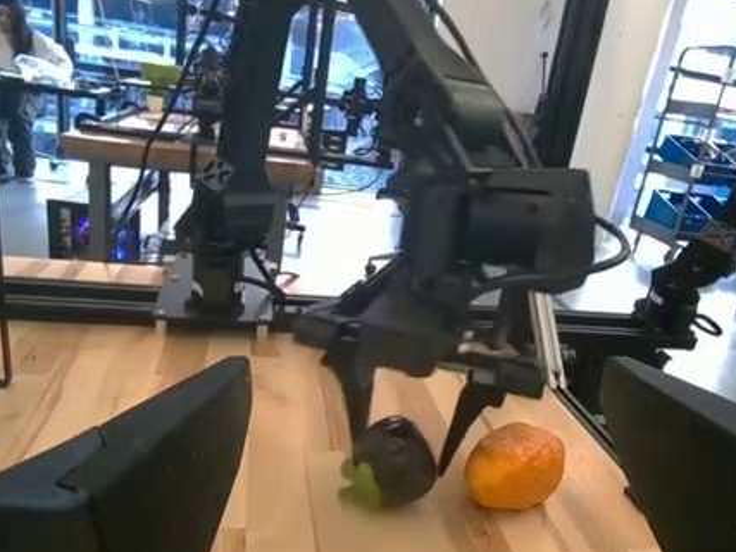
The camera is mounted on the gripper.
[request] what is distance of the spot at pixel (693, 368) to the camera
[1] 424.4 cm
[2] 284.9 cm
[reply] 2
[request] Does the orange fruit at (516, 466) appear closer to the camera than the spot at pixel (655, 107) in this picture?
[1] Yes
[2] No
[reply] 1
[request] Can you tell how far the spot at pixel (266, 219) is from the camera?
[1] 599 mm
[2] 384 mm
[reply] 1
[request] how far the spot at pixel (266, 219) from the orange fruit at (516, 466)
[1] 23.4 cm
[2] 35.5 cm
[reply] 2
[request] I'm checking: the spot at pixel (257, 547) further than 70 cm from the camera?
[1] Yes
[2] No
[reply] 2
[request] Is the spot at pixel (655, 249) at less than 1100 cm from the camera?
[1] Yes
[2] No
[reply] 1
